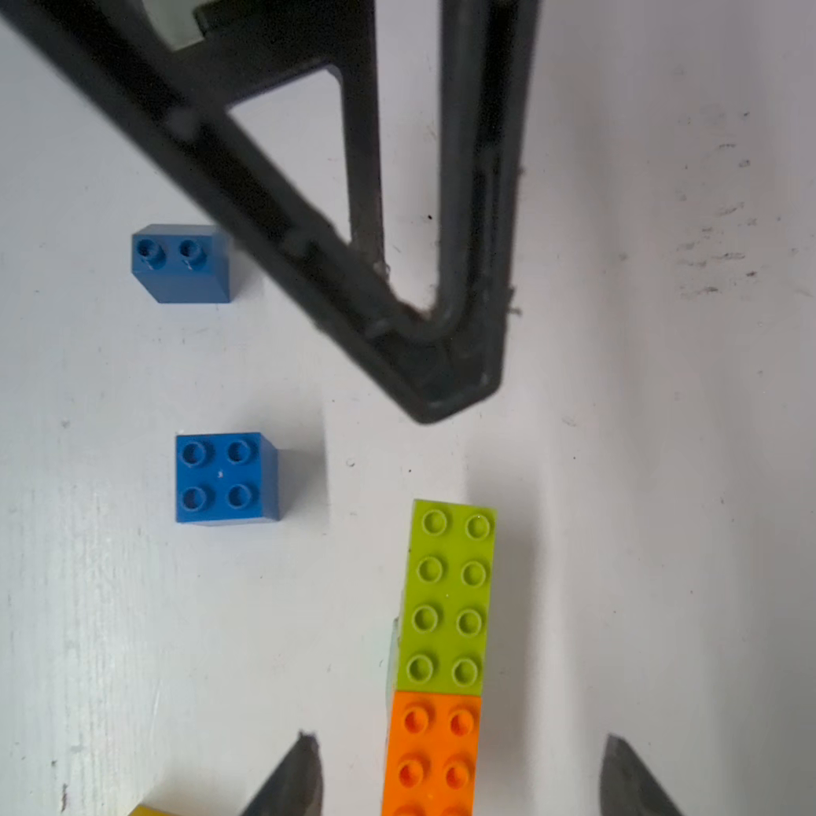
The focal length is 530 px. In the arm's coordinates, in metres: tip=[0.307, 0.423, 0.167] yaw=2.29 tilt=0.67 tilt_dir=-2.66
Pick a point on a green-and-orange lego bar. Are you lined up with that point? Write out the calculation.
Green-and-orange lego bar: at (443, 619)
Spot straight below the gripper: (400, 672)
Gap right in the picture ≈ 0.016 m
Gap up in the picture ≈ 0.018 m
Picture right, in the arm's axes = (cos(yaw), sin(yaw)) = (cos(2.29), sin(2.29)) = (-0.659, 0.752)
Picture up, in the arm's axes = (-sin(yaw), cos(yaw)) = (-0.752, -0.659)
Move = gap right * picture right + gap up * picture up = 0.016 * (-0.659, 0.752) + 0.018 * (-0.752, -0.659) = (-0.024, 0.000) m
Goal = tip + move = (0.307, 0.423) + (-0.024, 0.000) = (0.283, 0.423) m
Length of the move = sqrt((-0.024)^2 + 0.000^2) = 0.024 m
Lined up (within 0.02 m)? 0.024 >= 0.02, so no
